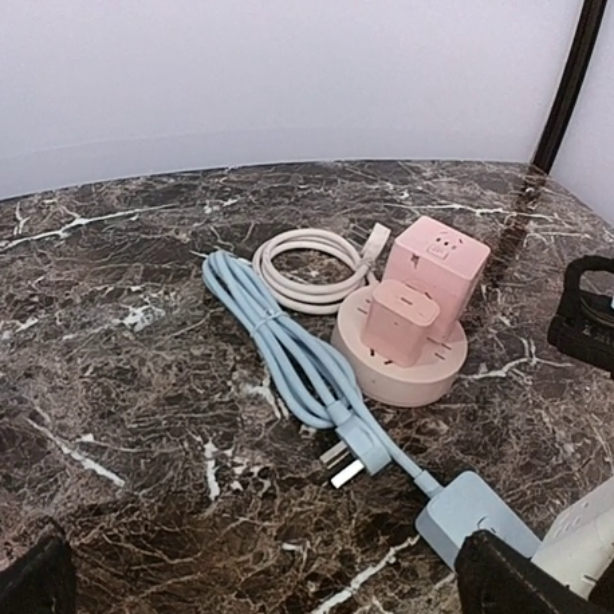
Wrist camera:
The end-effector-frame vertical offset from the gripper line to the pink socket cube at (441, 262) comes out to 0.9 cm up.
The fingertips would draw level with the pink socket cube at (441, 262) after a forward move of 21.4 cm.
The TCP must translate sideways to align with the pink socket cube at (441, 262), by 11.3 cm right.
